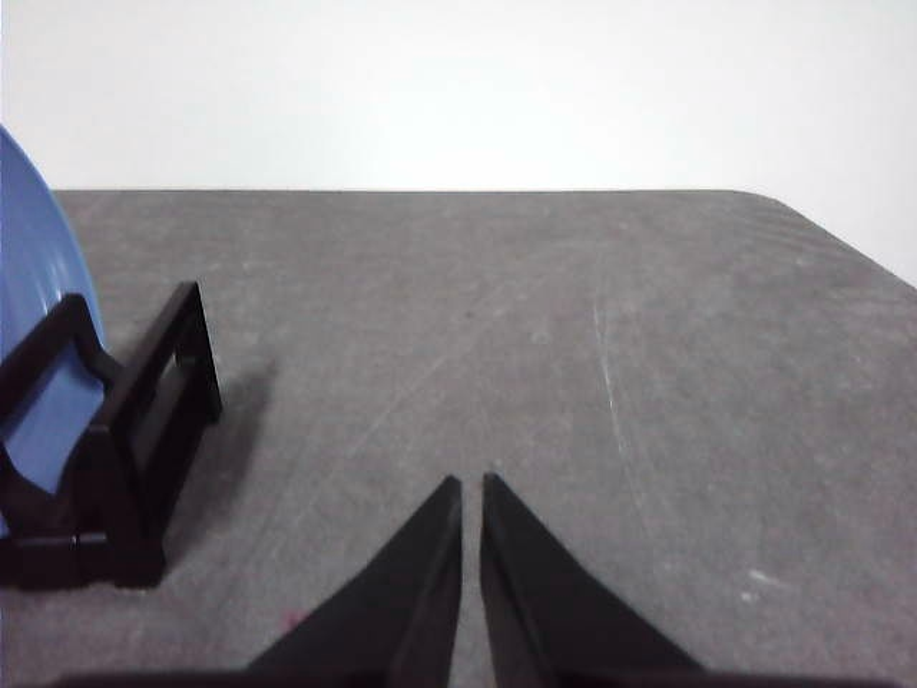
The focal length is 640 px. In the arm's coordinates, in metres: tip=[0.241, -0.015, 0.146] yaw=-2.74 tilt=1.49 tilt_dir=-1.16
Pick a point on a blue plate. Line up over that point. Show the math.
Blue plate: at (43, 265)
Going straight down, the gripper lands: below the picture
Gap right in the picture ≈ -0.217 m
Gap up in the picture ≈ 0.214 m
Picture right, in the arm's axes = (cos(yaw), sin(yaw)) = (cos(-2.74), sin(-2.74)) = (-0.920, -0.391)
Picture up, in the arm's axes = (-sin(yaw), cos(yaw)) = (0.391, -0.920)
Move = gap right × picture right + gap up × picture up = -0.217 × (-0.920, -0.391) + 0.214 × (0.391, -0.920) = (0.283, -0.112) m
Goal = tip + move = (0.241, -0.015) + (0.283, -0.112) = (0.524, -0.127) m
Distance to move = √(0.283² + (-0.112)²) = 0.304 m
Lined up before the move (within 0.02 m)? 0.304 ≥ 0.02, so no
